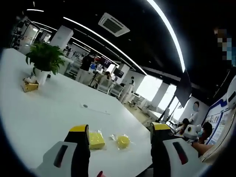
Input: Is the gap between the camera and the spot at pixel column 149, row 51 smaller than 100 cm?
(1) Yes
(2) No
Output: 2
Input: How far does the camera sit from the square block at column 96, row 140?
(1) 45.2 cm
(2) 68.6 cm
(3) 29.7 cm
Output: 3
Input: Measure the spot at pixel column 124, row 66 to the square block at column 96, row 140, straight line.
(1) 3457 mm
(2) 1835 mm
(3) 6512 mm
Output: 3
